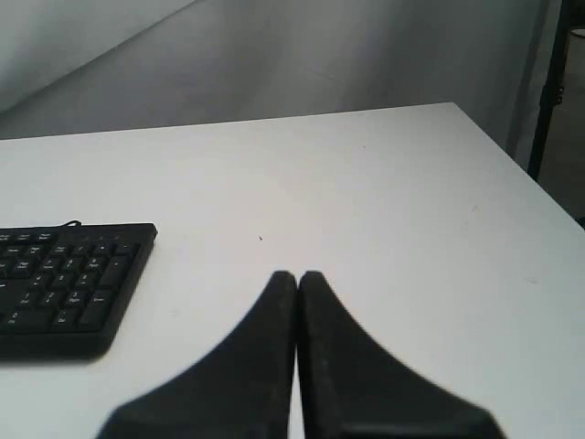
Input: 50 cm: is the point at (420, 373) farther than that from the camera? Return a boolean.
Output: False
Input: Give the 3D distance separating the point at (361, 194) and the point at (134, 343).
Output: 24.8 cm
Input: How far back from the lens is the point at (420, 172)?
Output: 47.8 cm
